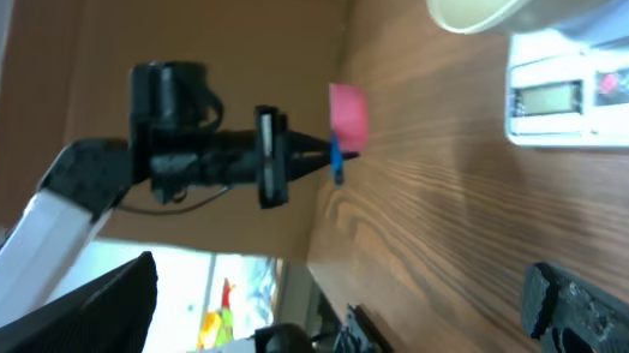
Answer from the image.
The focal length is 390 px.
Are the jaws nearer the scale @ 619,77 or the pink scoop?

scale

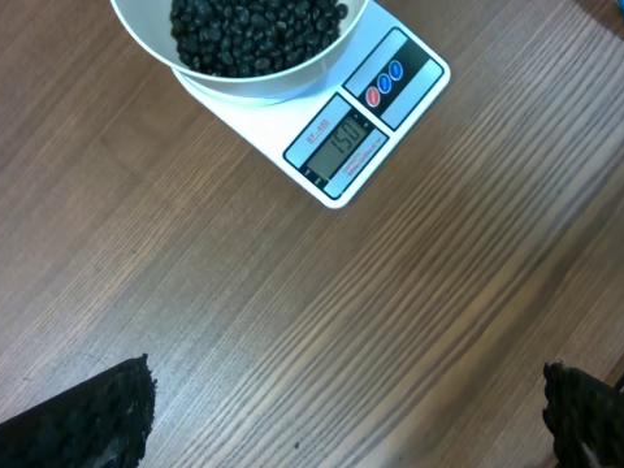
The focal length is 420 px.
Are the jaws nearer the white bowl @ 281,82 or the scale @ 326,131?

white bowl

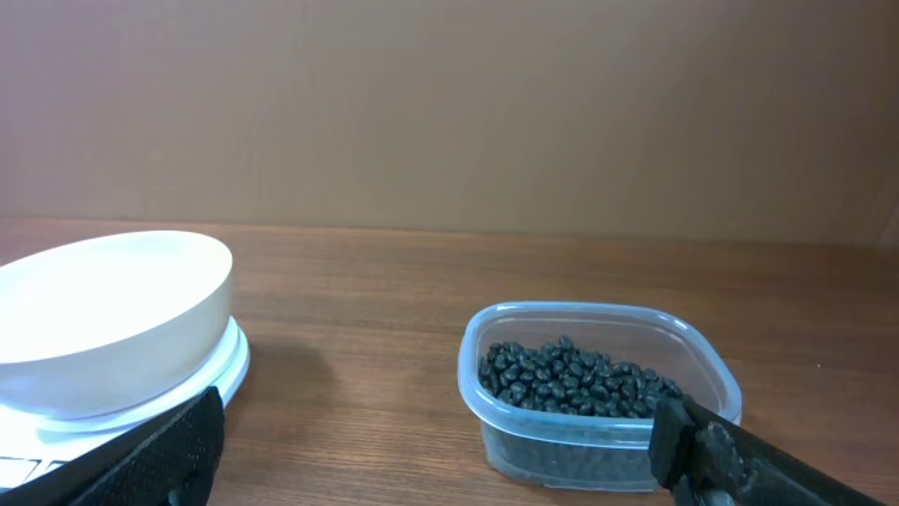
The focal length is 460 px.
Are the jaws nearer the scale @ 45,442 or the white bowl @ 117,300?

scale

